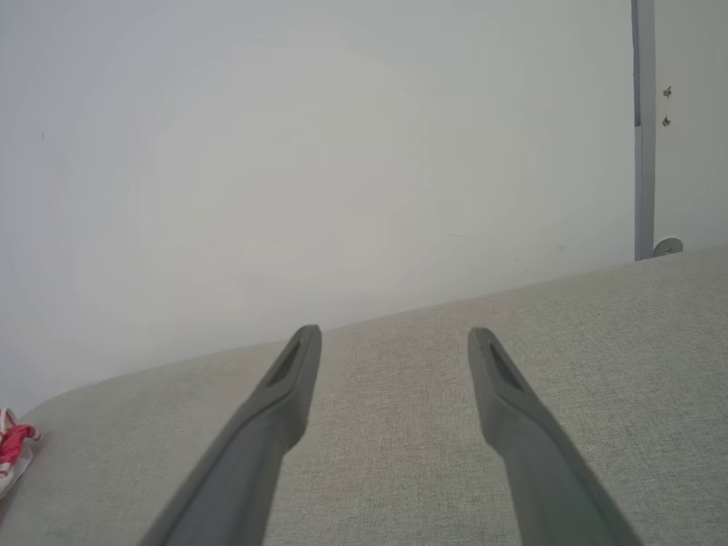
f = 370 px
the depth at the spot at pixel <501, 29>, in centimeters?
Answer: 47.4 cm.
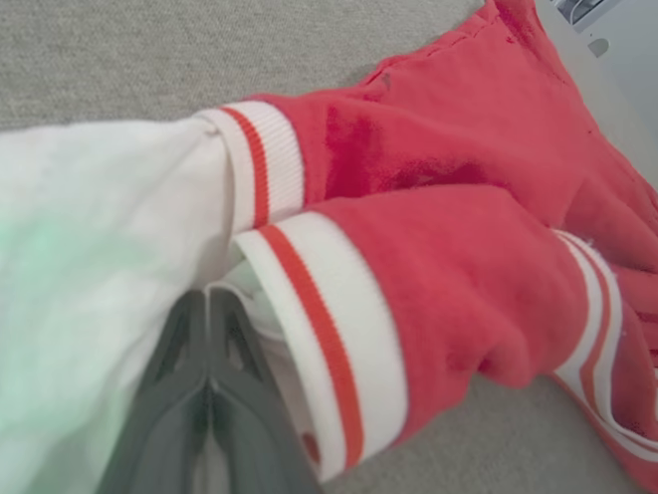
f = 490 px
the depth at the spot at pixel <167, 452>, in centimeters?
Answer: 6.2 cm.
